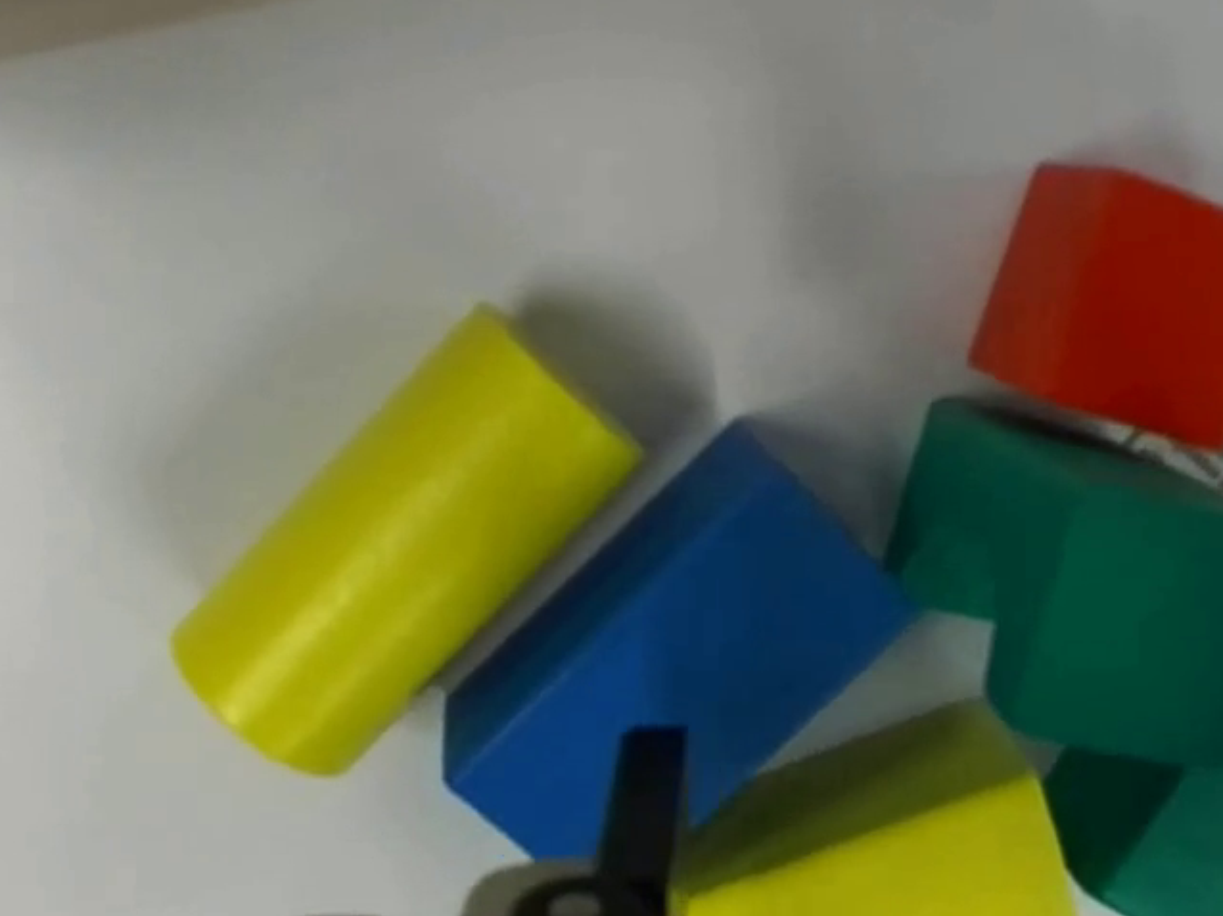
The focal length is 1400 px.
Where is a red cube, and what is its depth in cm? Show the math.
Pixel: (1145, 280)
Opposite edges: (1096, 414), (1178, 191)
Apparent size = √((1178 − 1096)² + (414 − 191)²) = 238 px
Physical size ≈ 2.9 cm
Depth = focal length × physical size ÷ apparent size = 1400 × 2.9 ÷ 238 = 17.1 cm
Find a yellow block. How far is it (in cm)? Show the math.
Pixel: (482, 466)
Opposite edges: (234, 729), (561, 382)
Apparent size = √((561 − 234)² + (729 − 382)²) = 477 px
Physical size ≈ 5.8 cm
Depth = focal length × physical size ÷ apparent size = 1400 × 5.8 ÷ 477 = 17.0 cm
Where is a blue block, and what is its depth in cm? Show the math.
Pixel: (712, 629)
Opposite edges: (503, 831), (831, 513)
Apparent size = √((831 − 503)² + (831 − 513)²) = 457 px
Physical size ≈ 5.8 cm
Depth = focal length × physical size ÷ apparent size = 1400 × 5.8 ÷ 457 = 17.8 cm
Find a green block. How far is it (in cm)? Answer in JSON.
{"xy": [1128, 577], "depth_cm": 15.4}
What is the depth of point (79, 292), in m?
0.181
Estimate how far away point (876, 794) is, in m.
0.203
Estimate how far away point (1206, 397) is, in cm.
18.3
